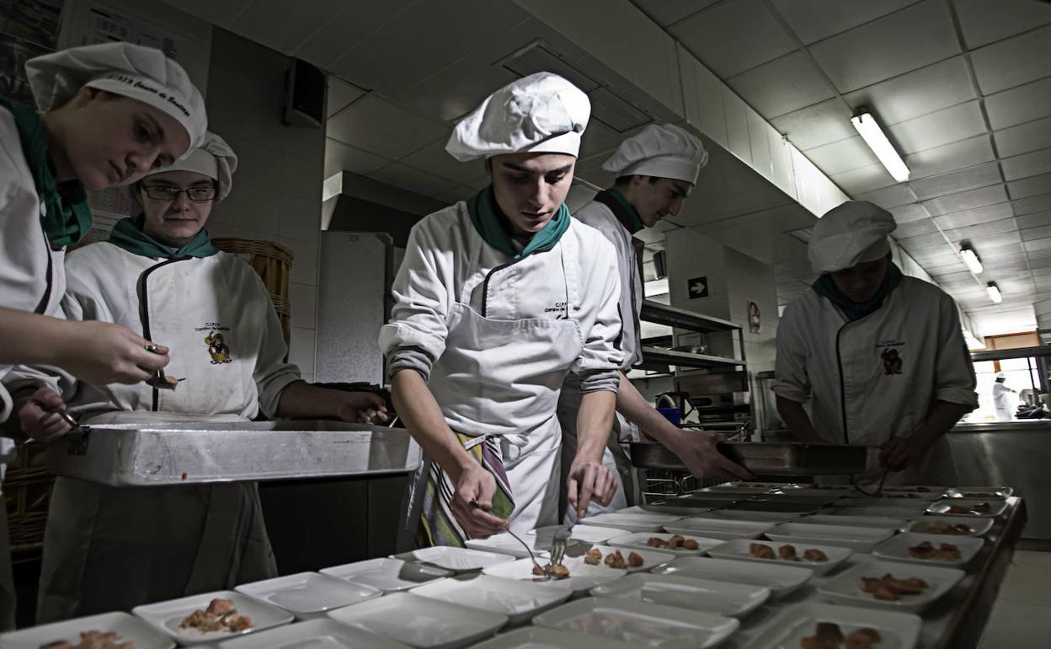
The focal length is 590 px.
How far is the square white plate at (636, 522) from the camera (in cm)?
129.3
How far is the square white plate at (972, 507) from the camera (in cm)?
143.8
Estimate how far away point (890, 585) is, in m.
0.781
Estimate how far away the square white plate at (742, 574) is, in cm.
87.5
